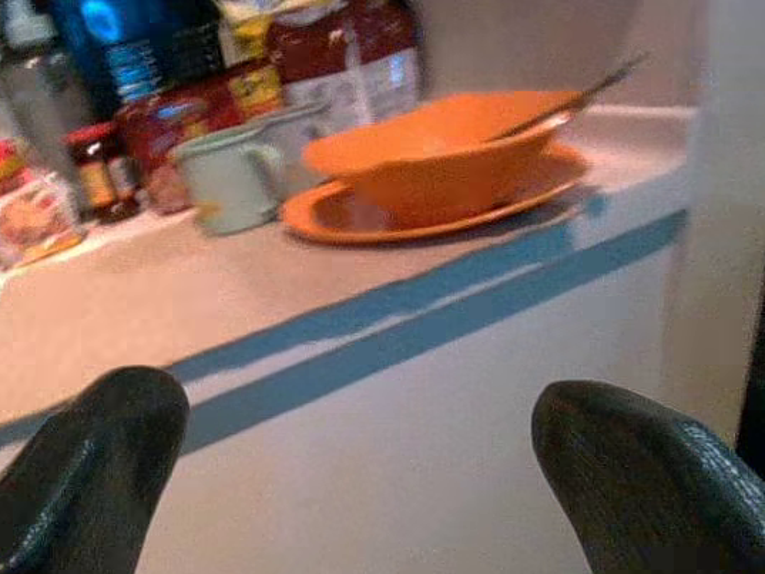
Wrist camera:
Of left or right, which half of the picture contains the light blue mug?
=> left
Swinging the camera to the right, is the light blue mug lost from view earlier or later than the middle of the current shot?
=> earlier
